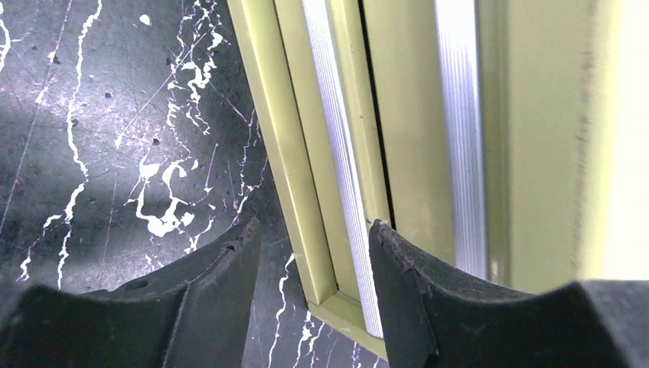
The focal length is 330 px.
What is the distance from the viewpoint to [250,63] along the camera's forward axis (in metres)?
0.190

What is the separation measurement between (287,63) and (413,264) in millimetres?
147

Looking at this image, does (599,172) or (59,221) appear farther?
(59,221)

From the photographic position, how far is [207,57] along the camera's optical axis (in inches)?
7.21

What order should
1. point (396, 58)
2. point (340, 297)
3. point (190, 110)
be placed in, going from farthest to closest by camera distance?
point (340, 297) > point (190, 110) > point (396, 58)

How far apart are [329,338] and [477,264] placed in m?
0.186

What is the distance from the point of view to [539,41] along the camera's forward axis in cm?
8.3

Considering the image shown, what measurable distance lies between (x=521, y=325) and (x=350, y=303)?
0.657 feet

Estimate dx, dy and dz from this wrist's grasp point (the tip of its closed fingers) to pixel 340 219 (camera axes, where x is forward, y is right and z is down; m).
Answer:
(0.066, 0.017, 0.003)

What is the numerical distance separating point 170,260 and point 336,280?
119 millimetres

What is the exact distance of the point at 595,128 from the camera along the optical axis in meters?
0.081

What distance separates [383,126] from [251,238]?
8.0cm

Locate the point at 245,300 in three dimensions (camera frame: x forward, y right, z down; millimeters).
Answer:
(121, -27, 41)

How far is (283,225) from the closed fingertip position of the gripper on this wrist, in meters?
0.085

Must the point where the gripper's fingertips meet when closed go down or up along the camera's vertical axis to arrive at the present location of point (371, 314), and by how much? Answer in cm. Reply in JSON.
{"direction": "down", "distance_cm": 5.7}

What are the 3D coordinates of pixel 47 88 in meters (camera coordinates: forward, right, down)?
(0.140, -0.117, -0.042)

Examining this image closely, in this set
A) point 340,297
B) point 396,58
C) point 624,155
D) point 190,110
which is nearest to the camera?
point 624,155

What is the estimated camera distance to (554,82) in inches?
3.30

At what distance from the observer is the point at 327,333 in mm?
275

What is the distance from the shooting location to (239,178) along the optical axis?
205 mm

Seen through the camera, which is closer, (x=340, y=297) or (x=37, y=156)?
(x=37, y=156)

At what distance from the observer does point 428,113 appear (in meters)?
0.134

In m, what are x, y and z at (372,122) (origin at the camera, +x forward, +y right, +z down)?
(0.159, 0.026, -0.031)

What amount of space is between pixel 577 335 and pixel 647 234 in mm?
84

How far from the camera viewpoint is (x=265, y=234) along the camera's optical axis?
0.224 m

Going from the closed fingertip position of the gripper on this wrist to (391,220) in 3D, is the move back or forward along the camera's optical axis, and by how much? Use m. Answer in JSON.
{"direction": "forward", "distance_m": 0.029}

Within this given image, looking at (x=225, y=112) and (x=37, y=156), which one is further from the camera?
(x=225, y=112)
